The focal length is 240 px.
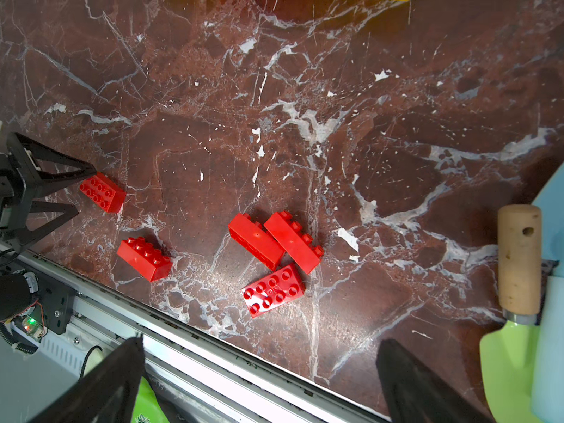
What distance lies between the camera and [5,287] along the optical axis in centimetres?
31.5

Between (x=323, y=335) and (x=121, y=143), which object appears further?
(x=121, y=143)

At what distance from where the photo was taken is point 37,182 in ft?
0.670

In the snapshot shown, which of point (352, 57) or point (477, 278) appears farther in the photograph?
point (352, 57)

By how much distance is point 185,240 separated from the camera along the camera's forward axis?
301 millimetres

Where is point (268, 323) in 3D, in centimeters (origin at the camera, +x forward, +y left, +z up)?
(27.3, 1.7, -12.1)

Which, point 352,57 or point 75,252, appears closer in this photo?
point 352,57

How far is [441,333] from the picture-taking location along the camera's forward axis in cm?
23.7

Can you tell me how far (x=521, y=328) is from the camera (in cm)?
21.6

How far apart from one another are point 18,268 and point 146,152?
1.025 ft

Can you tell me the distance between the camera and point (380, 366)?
0.096 m

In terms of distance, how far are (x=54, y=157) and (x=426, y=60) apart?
39.9 centimetres

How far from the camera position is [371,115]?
255mm

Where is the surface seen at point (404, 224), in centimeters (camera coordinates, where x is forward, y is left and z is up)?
(24.7, -11.7, -1.2)

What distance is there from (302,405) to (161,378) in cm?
18.7

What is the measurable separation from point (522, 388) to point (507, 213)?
0.455 ft

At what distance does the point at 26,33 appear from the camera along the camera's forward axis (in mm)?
384

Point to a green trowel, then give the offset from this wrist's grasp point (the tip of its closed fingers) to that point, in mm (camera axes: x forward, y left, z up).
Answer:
(509, 348), offset (126, -199, -56)
